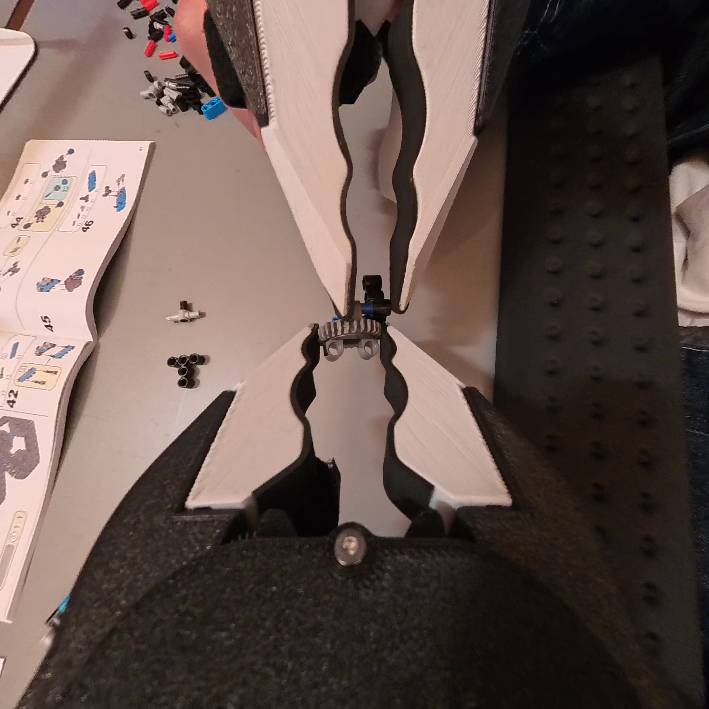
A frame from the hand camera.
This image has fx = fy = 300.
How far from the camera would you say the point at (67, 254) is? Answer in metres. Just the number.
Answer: 0.231
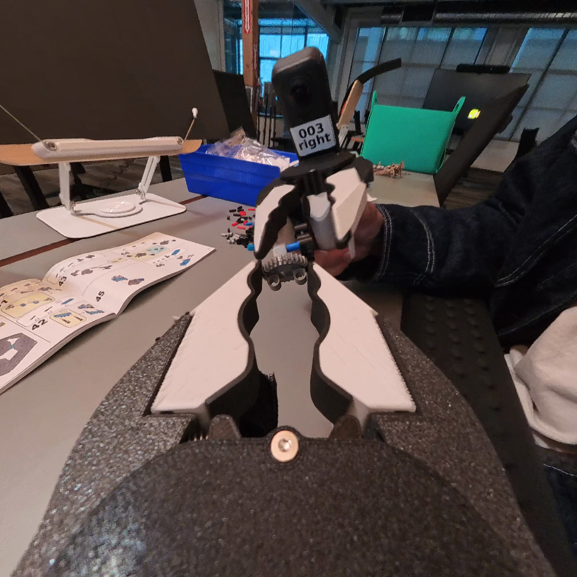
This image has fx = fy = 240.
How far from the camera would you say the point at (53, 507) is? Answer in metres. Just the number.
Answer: 0.046
